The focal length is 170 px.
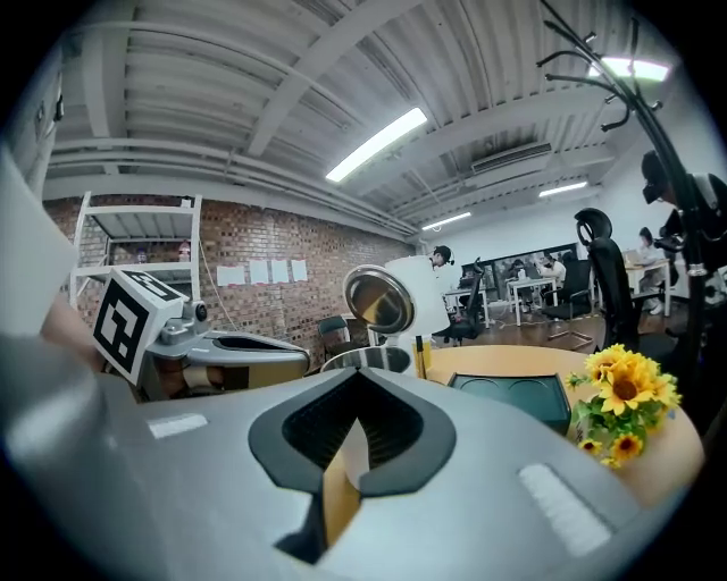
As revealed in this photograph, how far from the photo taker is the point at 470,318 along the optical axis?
167.0 cm

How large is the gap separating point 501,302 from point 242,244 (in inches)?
190.83

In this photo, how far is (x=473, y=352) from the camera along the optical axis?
1.915ft

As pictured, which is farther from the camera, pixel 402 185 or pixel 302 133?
pixel 402 185

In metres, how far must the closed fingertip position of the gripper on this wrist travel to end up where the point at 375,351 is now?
0.18

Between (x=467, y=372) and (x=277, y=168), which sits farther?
(x=277, y=168)

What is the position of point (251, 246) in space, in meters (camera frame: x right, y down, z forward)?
(-1.324, -0.457, 1.835)

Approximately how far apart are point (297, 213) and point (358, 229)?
53.57 inches

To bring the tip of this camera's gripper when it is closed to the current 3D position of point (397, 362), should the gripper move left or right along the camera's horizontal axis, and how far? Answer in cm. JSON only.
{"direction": "right", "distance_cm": 6.1}

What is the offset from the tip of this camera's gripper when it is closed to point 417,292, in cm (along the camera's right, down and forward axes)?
(12.9, -3.7, 26.4)

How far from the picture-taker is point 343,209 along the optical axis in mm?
2819

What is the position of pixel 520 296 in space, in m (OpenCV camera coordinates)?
(3.288, 0.247, 2.822)

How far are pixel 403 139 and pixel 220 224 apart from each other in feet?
8.24

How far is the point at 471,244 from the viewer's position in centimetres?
377.8

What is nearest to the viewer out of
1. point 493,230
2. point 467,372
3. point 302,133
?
point 467,372

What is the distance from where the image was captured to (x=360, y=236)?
3421mm

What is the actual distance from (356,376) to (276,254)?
7.560ft

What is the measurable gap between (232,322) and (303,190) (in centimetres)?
187.4

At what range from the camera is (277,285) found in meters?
2.04

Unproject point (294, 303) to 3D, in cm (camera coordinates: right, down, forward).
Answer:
(-89.1, 24.8, 218.2)

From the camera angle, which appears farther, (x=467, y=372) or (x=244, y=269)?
(x=244, y=269)

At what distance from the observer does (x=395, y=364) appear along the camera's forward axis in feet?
0.82

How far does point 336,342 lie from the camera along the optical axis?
2.53 meters

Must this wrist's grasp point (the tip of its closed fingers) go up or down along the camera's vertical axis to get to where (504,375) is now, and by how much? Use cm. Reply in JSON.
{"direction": "down", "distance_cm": 20.5}

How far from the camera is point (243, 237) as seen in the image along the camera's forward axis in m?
1.77

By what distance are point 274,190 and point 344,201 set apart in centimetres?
110.4

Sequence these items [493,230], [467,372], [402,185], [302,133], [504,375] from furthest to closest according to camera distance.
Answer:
1. [493,230]
2. [402,185]
3. [302,133]
4. [467,372]
5. [504,375]
